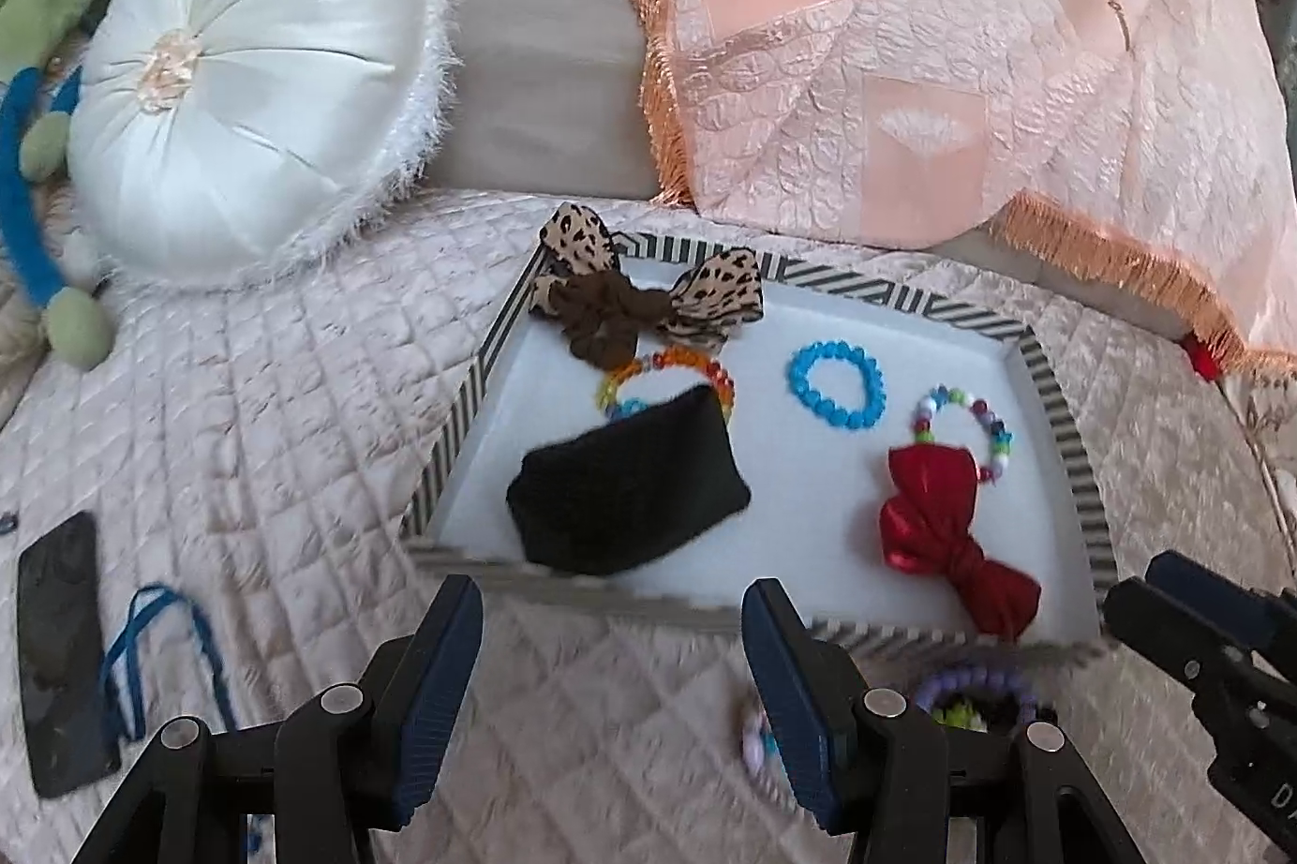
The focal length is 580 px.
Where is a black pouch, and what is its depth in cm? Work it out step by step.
Position in the image: (632, 498)
Endpoints: (518, 535), (732, 450)
Apparent span = √((732 - 518)² + (535 - 450)²) = 230 px
Actual span ≈ 9.5 cm
Depth = focal length · actual span / apparent span = 580 · 9.5 / 230 = 24.0 cm
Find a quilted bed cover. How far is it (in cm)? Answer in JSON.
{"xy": [261, 441], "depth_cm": 27.9}
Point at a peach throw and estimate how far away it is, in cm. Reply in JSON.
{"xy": [946, 48], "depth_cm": 29.8}
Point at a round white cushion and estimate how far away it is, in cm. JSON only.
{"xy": [243, 95], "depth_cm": 27.9}
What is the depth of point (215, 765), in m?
0.061
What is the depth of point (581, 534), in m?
0.218
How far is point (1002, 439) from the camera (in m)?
0.280
